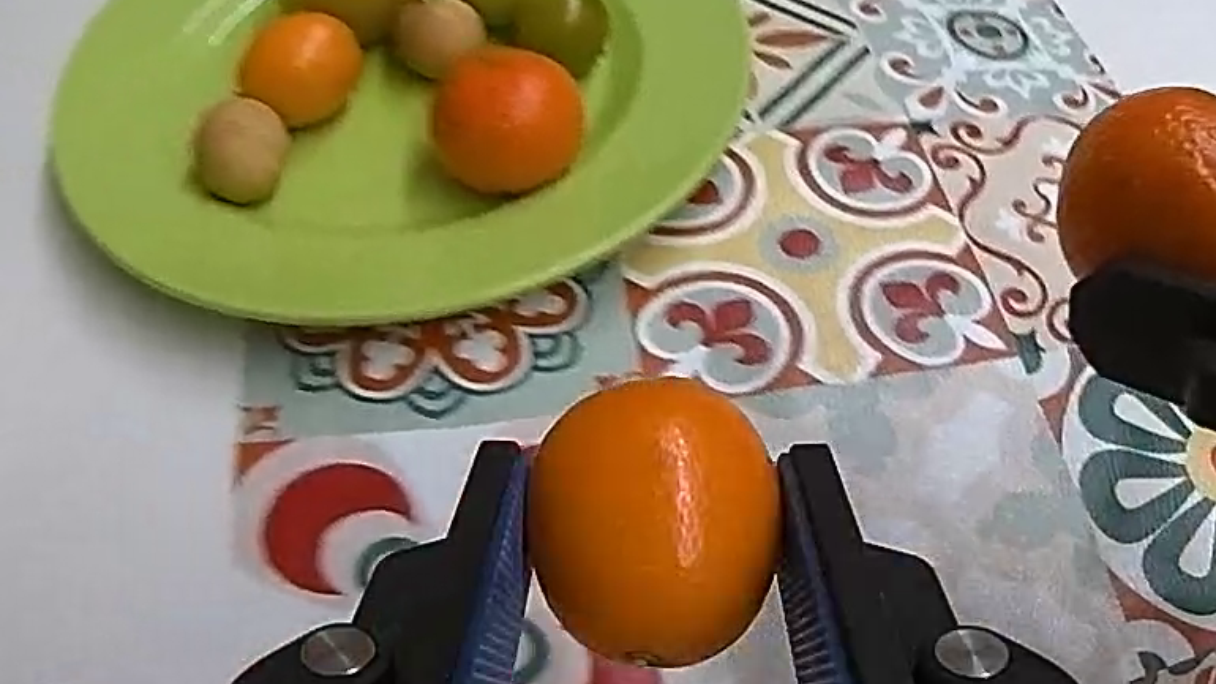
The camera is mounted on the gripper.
Is the smooth orange at pixel (649,509)'s width under 2 inches? (yes/no)
Yes.
Of the smooth orange at pixel (649,509) and the green plate at pixel (360,239), which sits deeper in the scene?
The farther one is the green plate.
